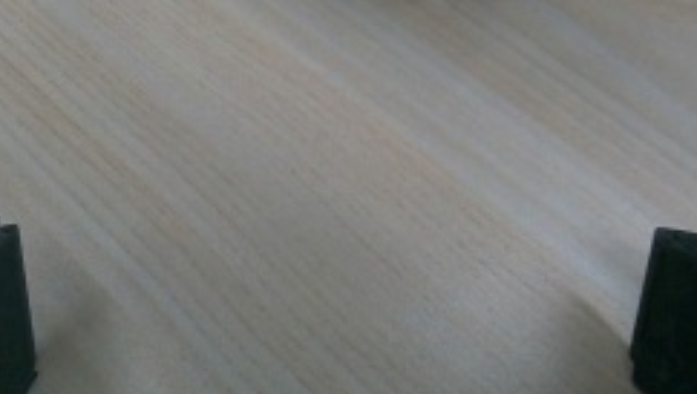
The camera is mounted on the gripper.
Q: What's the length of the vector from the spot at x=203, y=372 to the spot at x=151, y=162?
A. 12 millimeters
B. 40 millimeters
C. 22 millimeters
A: B. 40 millimeters
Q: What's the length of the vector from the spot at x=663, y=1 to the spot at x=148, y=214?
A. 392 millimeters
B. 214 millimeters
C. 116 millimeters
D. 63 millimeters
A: C. 116 millimeters
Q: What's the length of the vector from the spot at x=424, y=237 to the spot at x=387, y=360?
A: 23 millimeters
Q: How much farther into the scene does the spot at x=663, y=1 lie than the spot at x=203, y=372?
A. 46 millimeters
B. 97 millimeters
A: A. 46 millimeters
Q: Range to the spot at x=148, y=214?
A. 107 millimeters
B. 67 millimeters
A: A. 107 millimeters
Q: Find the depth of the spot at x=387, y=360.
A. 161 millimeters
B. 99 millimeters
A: B. 99 millimeters
